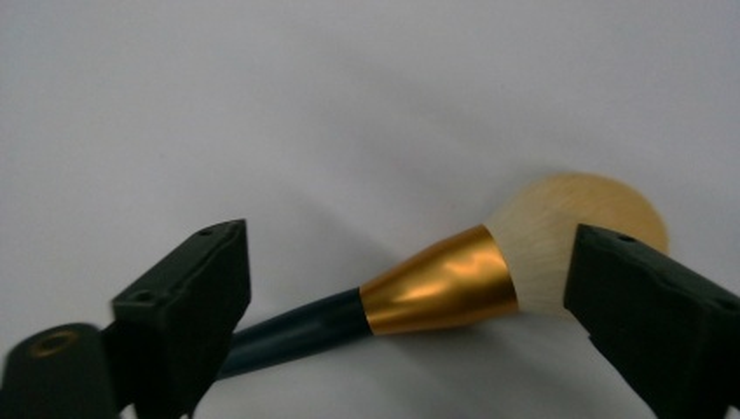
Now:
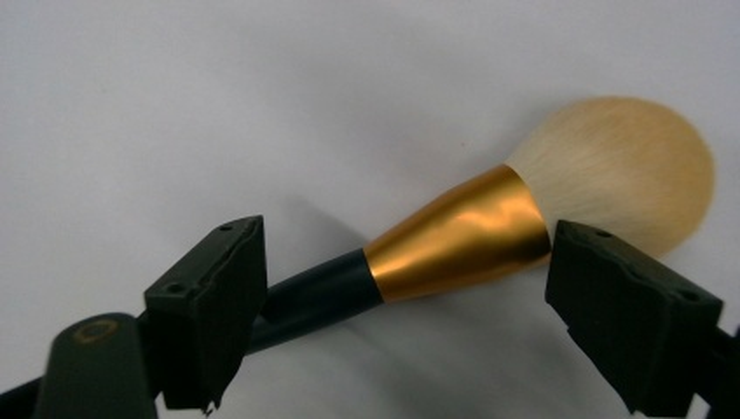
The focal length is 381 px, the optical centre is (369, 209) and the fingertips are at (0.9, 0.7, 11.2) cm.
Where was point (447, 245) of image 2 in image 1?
[429, 288]
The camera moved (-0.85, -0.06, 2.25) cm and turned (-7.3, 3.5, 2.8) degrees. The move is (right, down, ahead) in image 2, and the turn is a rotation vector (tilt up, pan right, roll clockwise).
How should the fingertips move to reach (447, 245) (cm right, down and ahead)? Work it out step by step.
In image 1: (429, 288)
Lens distortion: small
With the camera's turn undone = (429, 288) rotated by (7.3, -3.5, -2.8) degrees = (407, 236)
Shift in x = 407 - 447 = -40 px
Pixels from centre = 407 - 369 = 38 px
Depth = (focal length * move right - pixels from centre * move ahead) / shift = (381 * (-0.85) - 38 * 2.25) / (-40) = (-323.85 - 85.5) / (-40) = -409.35 / (-40) = 10.2 cm
Right of the camera = (x - centre x) * depth / focal length = (447 - 369) * 10.2 / 381 = 2.1 cm
Down from the camera = (y - centre y) * depth / focal length = (245 - 209) * 10.2 / 381 = 1.0 cm
Offset = (right, down, depth) - fingertips = (2.1, 1.0, 10.2) - (0.9, 0.7, 11.2) = (1.2, 0.3, -1.0) cm
Between the fingers? yes
